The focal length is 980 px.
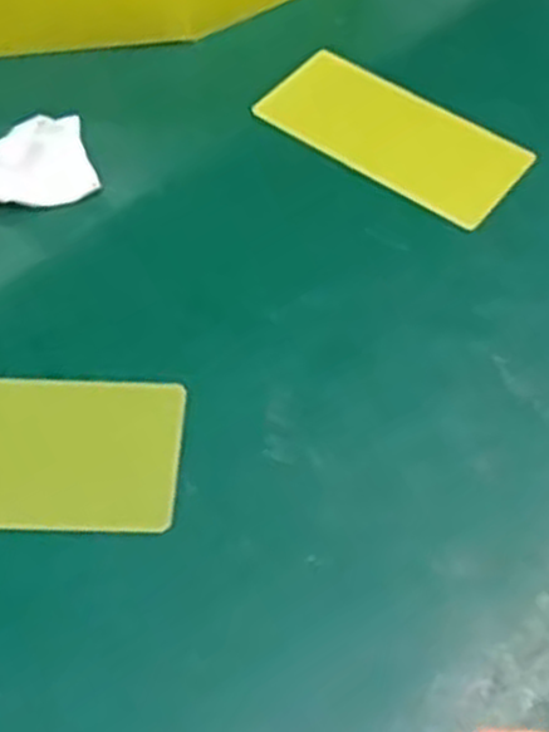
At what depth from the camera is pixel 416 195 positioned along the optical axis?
19.34 inches

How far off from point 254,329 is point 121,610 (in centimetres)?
13.7

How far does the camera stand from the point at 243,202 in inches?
19.11

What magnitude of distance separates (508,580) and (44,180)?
0.286 metres

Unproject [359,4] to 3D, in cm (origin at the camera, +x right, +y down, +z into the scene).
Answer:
(5.2, -21.9, 57.9)

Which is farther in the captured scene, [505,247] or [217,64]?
[217,64]

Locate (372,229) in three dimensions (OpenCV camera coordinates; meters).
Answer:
(0.048, -0.068, 0.475)

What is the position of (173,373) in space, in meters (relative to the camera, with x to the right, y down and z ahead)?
(-0.044, 0.003, 0.432)

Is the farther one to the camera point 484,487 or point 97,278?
point 97,278

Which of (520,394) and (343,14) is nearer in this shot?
(520,394)

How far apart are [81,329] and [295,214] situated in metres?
0.119

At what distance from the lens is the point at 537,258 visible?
0.469m

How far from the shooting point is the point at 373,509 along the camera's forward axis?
39.9 centimetres

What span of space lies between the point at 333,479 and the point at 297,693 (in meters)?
0.088

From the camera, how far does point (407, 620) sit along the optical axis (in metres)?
0.371

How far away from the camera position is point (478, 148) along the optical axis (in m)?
0.505

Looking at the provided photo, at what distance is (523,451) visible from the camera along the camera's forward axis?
41.0 cm

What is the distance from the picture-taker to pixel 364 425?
421 millimetres

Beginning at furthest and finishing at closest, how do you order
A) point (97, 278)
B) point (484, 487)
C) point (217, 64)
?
point (217, 64), point (97, 278), point (484, 487)

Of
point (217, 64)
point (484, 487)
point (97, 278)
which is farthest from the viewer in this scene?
point (217, 64)

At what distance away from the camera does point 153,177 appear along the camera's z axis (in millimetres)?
497

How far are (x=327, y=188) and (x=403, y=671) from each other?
0.241m

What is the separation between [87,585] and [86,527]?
0.023m
